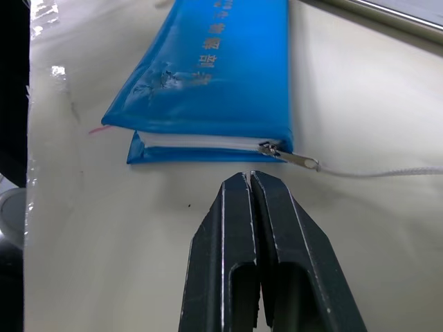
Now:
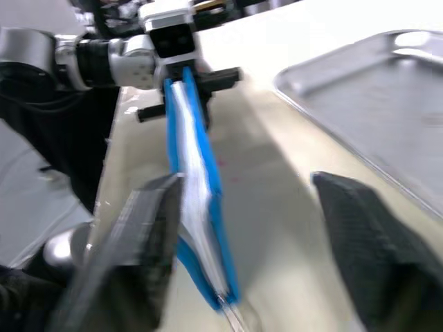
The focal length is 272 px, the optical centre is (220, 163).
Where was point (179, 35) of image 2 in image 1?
out of view
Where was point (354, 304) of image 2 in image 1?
on the gripper
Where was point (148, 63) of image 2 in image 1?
out of view
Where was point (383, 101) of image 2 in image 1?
out of view
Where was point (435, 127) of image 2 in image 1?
out of view
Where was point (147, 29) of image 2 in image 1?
out of view
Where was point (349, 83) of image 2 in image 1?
out of view
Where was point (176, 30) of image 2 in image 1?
out of view
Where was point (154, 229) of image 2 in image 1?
on the gripper
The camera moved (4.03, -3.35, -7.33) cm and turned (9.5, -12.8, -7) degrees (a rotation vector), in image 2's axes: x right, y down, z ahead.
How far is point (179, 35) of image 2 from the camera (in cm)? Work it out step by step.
Same point in image 1: out of view, so can't triangulate
Depth by eye ≈ 24.5 cm
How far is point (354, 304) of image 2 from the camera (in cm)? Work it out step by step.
Same point in image 1: it moves with the camera, so can't triangulate
Depth by eye ≈ 7.4 cm
